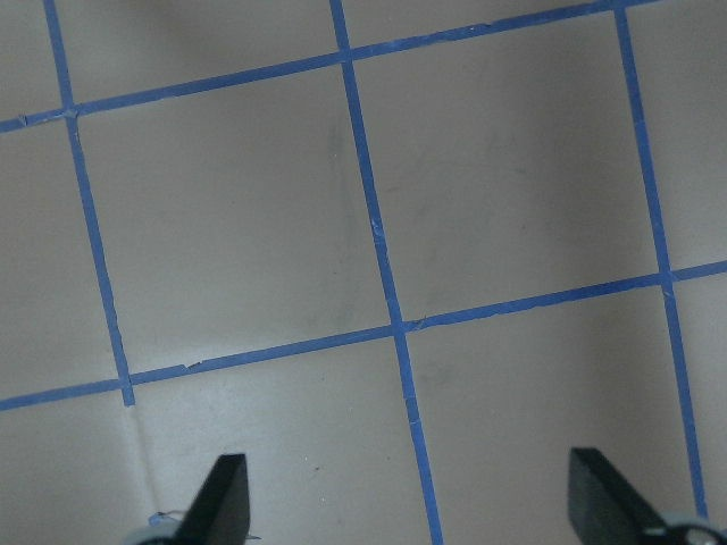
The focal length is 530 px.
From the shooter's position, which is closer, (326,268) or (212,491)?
(212,491)

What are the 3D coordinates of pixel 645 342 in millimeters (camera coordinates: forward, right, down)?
(464, 246, 61)

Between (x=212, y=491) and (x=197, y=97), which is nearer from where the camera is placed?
(x=212, y=491)

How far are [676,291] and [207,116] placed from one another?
0.43 meters

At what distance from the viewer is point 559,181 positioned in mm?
457

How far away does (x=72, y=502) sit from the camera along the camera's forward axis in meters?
0.47

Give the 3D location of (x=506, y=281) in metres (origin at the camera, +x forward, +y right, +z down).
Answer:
(0.462, 0.122, 0.007)

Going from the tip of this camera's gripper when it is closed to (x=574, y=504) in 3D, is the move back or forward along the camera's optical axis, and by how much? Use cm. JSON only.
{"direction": "back", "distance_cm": 1.9}

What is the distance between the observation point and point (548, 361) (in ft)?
1.52

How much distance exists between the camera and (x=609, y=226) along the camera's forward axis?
0.46 m

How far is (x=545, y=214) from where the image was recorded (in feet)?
1.50

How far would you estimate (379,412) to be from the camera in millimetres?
468

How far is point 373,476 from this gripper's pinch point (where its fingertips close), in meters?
0.34

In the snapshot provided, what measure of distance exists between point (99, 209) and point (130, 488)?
0.822 ft

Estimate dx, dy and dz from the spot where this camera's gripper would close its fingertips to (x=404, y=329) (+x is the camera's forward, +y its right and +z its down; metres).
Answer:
(0.304, 0.023, -0.007)

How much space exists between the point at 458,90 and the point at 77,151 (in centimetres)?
33.3

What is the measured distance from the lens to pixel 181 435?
470 millimetres

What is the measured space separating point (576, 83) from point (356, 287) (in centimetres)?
25.8

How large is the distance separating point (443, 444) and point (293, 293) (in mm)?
189

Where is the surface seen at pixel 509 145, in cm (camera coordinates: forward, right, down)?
(45.6, 12.4, -10.9)

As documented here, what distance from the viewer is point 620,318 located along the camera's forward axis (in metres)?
0.46

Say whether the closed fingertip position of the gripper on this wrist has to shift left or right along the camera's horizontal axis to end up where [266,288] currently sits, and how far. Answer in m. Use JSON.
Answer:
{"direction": "left", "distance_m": 0.099}

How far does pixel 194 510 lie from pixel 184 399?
0.38 metres

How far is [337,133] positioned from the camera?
0.46 meters

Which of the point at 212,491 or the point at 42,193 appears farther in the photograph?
the point at 42,193
